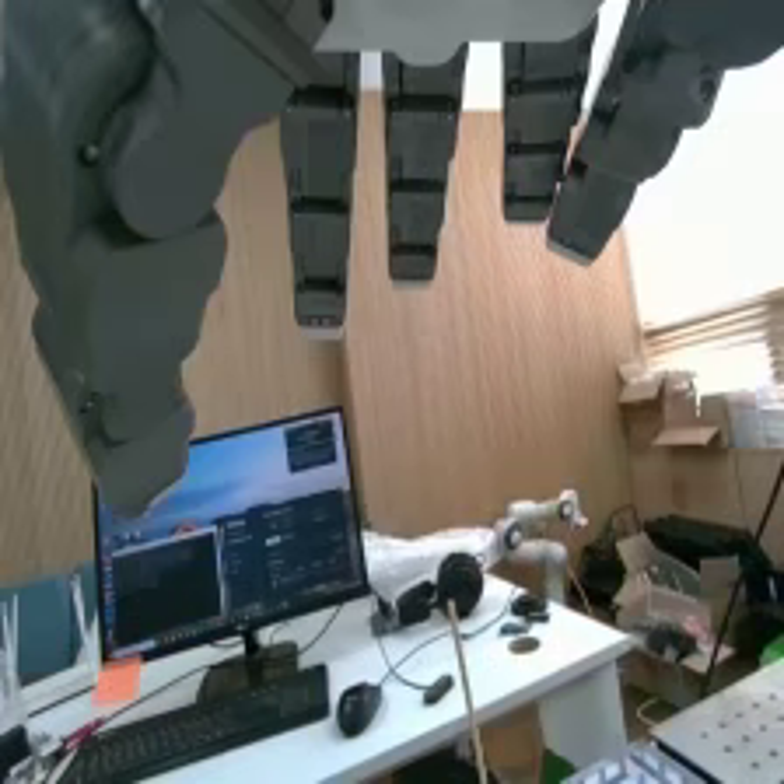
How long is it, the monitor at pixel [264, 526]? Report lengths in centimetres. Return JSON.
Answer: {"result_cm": 53.5}
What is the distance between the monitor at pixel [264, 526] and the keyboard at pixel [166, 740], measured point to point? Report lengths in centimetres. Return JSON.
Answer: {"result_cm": 33.9}
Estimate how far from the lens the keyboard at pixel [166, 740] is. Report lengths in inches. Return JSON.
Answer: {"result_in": 32.0}
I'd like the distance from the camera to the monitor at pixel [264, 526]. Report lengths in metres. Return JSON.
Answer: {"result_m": 1.041}
